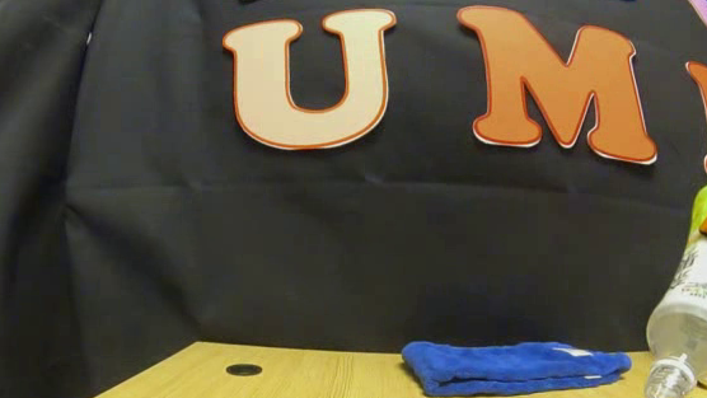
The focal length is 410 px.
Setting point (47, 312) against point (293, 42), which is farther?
point (293, 42)

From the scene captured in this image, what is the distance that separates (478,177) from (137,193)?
1.958 feet

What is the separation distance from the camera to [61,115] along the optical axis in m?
0.596

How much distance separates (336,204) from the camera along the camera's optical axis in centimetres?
68.6

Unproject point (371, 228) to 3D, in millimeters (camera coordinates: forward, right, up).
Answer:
(682, 31, -54)

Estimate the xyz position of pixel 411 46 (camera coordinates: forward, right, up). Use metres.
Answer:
(0.692, 0.116, 0.317)

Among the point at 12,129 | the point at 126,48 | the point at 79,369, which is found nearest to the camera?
the point at 12,129

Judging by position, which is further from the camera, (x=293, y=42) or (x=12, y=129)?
(x=293, y=42)

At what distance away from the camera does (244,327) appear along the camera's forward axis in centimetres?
68.6

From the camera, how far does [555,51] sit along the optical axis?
65.5 cm

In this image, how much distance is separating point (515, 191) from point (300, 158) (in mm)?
369

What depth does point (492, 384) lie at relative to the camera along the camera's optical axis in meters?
0.483

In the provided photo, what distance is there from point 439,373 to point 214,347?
0.414 meters

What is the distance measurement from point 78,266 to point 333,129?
0.541 m

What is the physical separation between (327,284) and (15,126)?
24.15 inches

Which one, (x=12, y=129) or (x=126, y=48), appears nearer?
(x=12, y=129)

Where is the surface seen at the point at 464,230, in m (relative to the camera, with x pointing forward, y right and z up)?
(0.668, 0.188, -0.053)

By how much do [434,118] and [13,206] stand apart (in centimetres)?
69.5

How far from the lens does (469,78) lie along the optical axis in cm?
68.0

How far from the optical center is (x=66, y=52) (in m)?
0.603

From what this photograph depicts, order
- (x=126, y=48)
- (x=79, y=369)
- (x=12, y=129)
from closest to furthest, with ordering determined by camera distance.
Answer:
(x=12, y=129)
(x=79, y=369)
(x=126, y=48)

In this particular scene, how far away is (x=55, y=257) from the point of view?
1.839 feet

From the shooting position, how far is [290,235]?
68.9 centimetres
